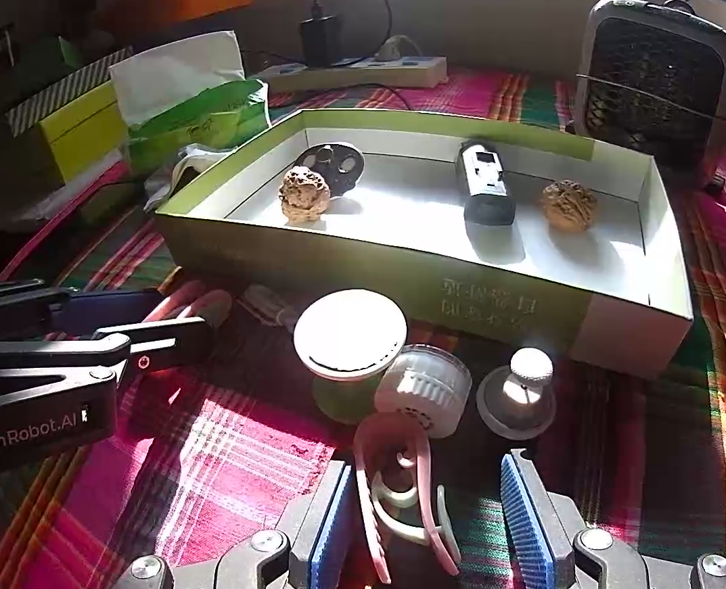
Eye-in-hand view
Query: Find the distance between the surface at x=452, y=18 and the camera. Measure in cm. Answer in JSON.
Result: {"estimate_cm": 50.3}
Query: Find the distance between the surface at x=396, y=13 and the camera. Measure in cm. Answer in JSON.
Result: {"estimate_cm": 52.9}
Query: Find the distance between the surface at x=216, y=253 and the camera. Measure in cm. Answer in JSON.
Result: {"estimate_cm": 19.0}
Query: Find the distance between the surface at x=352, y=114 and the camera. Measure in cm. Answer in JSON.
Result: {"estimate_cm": 27.1}
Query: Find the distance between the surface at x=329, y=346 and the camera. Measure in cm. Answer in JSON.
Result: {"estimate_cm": 12.1}
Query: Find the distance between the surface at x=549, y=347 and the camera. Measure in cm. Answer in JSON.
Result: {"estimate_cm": 14.0}
